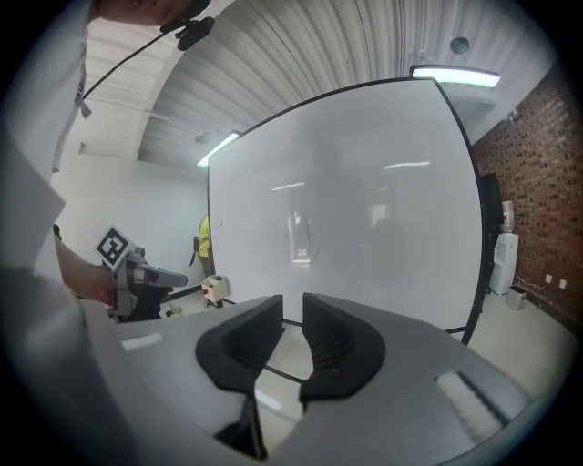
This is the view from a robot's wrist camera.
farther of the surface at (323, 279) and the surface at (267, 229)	The surface at (267, 229).
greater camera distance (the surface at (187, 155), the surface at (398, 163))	The surface at (187, 155).
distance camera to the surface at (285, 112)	0.487 m.
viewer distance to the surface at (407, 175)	0.311 m.
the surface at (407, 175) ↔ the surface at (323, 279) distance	0.414 m.
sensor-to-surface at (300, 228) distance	0.475 m.
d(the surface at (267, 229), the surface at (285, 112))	0.506 m.
